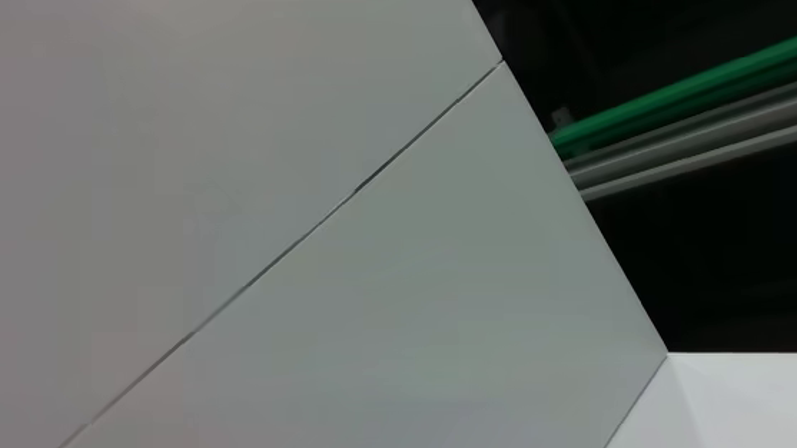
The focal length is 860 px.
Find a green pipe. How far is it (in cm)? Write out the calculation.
Pixel: (716, 86)
Endpoints: (731, 62), (744, 95)
Apparent span = sqrt((744 - 731)^2 + (95 - 62)^2) = 35 px
Real span: about 9.1 cm
Depth = focal length * real span / apparent span = 860 * 9.1 / 35 = 223.6 cm
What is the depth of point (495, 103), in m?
0.87
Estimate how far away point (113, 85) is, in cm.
62.0
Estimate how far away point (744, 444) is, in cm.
84.3
